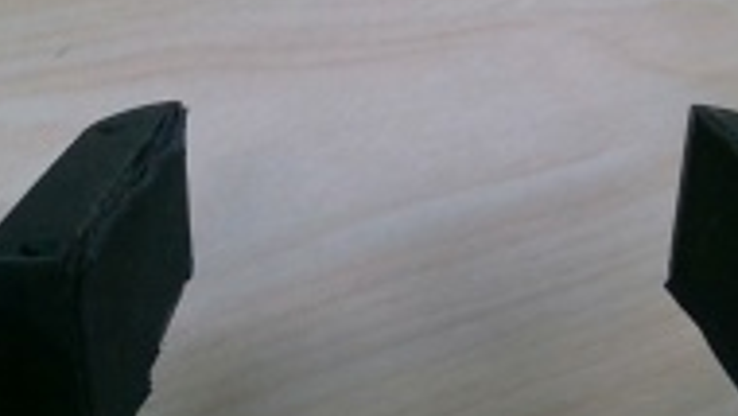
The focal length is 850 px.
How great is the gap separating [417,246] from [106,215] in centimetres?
6.3

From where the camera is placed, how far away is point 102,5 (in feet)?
0.476

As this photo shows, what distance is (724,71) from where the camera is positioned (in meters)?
0.150

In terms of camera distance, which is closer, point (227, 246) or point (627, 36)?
point (227, 246)

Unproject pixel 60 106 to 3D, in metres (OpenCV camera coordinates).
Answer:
(-0.050, -0.017, 0.136)

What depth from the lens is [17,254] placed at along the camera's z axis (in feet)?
0.227

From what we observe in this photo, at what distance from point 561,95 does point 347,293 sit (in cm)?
5.2

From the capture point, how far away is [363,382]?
121 mm

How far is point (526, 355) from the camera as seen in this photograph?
0.409ft

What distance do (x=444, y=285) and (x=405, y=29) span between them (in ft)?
0.157

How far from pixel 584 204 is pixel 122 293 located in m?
0.082

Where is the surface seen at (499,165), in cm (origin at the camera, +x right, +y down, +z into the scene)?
(2.1, -0.7, 13.8)

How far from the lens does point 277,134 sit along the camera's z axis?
0.448 ft

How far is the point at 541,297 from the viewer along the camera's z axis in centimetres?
12.9

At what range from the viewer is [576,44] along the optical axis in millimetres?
150

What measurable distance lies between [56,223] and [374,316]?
0.061 m

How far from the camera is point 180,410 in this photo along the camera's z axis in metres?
0.117

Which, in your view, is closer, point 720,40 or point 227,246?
point 227,246

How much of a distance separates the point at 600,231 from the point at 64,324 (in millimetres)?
89

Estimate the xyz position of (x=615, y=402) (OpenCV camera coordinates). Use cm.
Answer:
(3.5, 2.7, 12.3)
